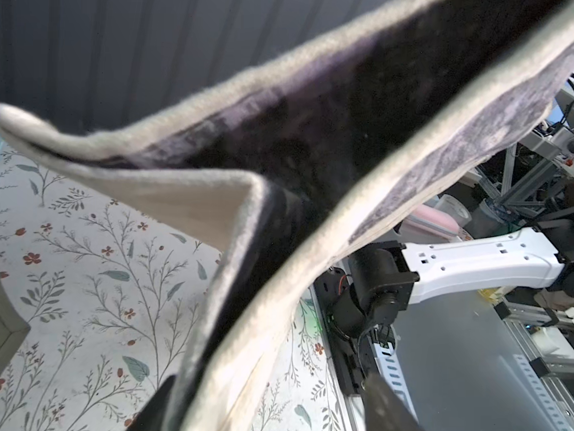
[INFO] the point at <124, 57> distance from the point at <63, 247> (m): 0.29
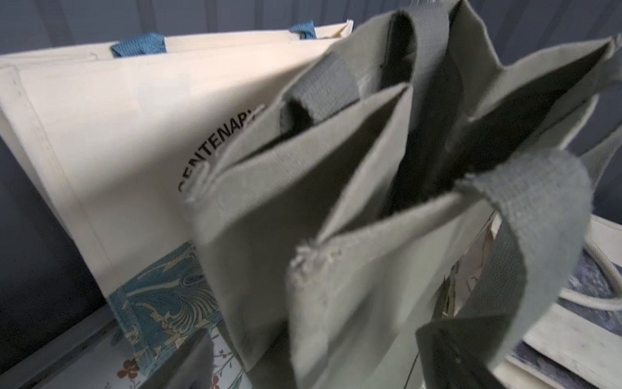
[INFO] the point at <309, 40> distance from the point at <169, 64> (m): 0.14
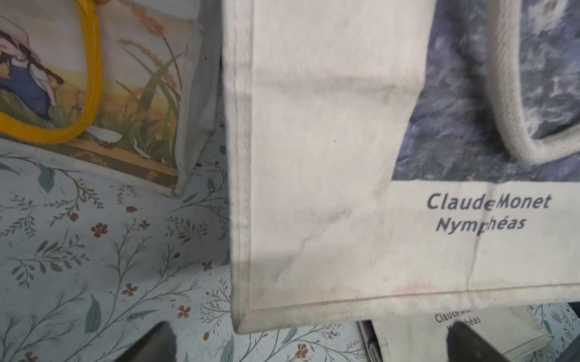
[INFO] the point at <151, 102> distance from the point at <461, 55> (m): 0.28
